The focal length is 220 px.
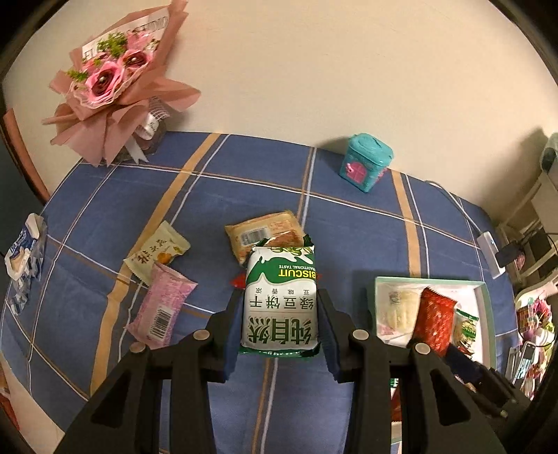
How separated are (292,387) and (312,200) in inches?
11.14

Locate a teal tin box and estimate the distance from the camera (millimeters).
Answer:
[366,162], 335 millimeters

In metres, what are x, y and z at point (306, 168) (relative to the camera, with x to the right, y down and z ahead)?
(0.055, -0.139, 0.401)

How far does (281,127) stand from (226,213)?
0.242 metres

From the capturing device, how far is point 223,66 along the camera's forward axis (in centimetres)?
31.9

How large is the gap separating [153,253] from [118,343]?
0.449ft

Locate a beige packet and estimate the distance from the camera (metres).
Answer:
[157, 251], 0.260 metres

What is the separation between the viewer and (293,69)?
315 millimetres

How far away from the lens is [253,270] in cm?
11.7

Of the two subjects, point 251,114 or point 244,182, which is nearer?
point 244,182

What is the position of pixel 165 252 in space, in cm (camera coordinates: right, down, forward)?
(-15.2, 1.7, 26.3)

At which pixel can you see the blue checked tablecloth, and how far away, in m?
[244,189], 0.356 m

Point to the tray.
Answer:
[485,290]

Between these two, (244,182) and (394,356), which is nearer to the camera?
(394,356)

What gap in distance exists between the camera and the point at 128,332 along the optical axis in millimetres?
211

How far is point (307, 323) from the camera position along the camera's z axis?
105mm

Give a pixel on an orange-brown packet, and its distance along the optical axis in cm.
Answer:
(265, 232), 27.1 cm

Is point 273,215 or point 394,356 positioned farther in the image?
point 273,215

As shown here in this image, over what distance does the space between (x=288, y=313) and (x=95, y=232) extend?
1.236 ft

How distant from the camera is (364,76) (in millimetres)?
295

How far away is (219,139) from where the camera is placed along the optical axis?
1.422ft

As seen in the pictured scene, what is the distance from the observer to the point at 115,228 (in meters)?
0.289

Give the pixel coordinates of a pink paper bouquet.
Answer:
(112, 80)
